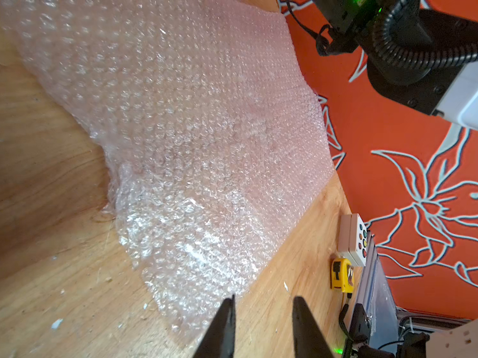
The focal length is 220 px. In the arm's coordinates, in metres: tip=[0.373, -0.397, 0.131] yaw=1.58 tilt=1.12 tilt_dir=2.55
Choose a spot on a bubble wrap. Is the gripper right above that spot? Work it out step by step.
Bubble wrap: pixel (193, 133)
Going straight down, the gripper lands at: (156, 295)
Error right in the image ~ 0.009 m
Error up in the image ~ 0.134 m
Image right, in the arm's axes = (cos(yaw), sin(yaw)) = (cos(1.58), sin(1.58)) = (-0.009, 1.000)
Image up, in the arm's axes = (-sin(yaw), cos(yaw)) = (-1.000, -0.009)
Move = error right * image right + error up * image up = 0.009 * (-0.009, 1.000) + 0.134 * (-1.000, -0.009) = (-0.134, 0.008) m
Target = tip + move = (0.373, -0.397) + (-0.134, 0.008) = (0.239, -0.389) m
Distance to move = sqrt((-0.134)**2 + 0.008**2) = 0.134 m
Lined up (within 0.02 m)? 0.134 >= 0.02, so no
